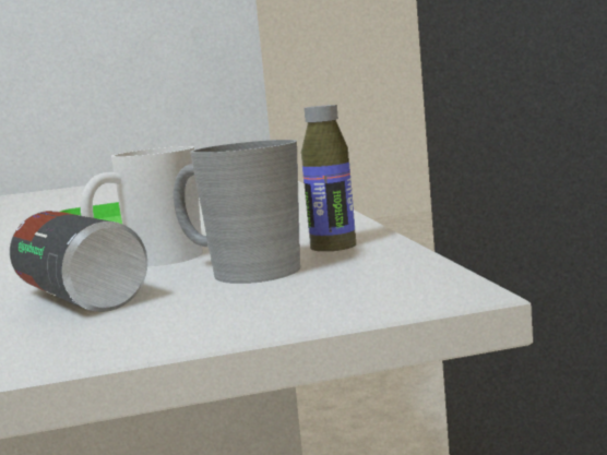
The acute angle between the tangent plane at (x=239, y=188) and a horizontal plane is 86 degrees.
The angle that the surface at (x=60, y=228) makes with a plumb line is 60 degrees.
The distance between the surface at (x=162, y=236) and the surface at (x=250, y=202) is 14 cm.
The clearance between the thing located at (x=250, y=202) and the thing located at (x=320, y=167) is 3 cm.
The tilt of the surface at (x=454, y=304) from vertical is 90 degrees.
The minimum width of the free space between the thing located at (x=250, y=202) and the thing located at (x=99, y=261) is 6 cm.
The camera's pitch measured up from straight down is 79 degrees.
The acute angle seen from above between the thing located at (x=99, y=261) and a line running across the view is 50 degrees.
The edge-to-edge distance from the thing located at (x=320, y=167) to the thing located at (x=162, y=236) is 10 cm.
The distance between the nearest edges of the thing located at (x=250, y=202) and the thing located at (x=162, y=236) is 2 cm.
